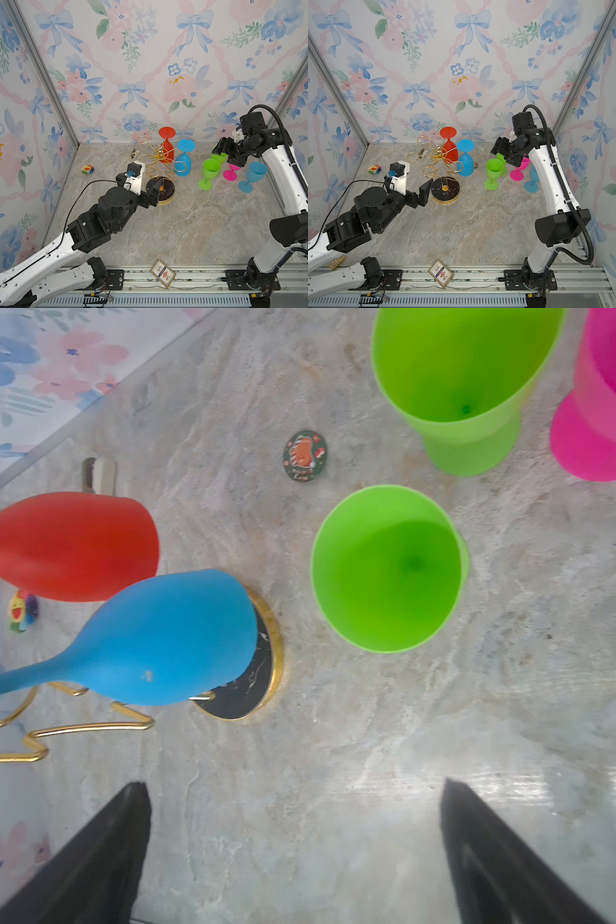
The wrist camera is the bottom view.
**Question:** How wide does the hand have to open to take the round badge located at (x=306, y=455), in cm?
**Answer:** 4.8 centimeters

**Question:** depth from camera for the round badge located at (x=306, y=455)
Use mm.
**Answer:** 386 millimeters

